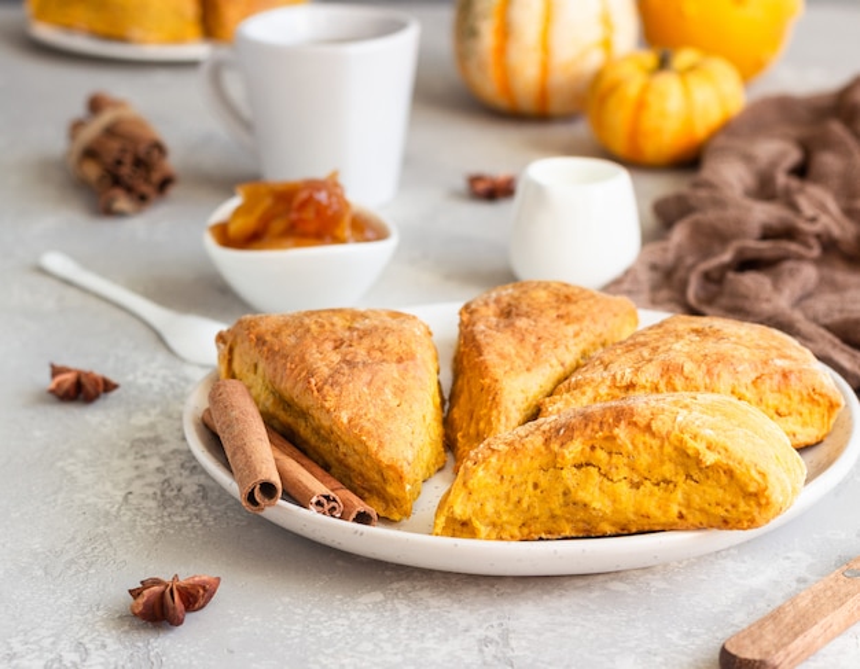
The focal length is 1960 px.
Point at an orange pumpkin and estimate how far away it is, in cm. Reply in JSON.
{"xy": [662, 105], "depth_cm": 92.1}
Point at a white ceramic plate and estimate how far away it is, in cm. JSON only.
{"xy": [116, 46], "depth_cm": 109.6}
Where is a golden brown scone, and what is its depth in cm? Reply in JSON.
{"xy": [625, 473], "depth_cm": 59.5}
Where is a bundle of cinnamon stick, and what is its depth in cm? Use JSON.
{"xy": [274, 460], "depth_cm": 62.1}
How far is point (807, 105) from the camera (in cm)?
94.8
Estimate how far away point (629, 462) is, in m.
0.594
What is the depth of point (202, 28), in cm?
110.2
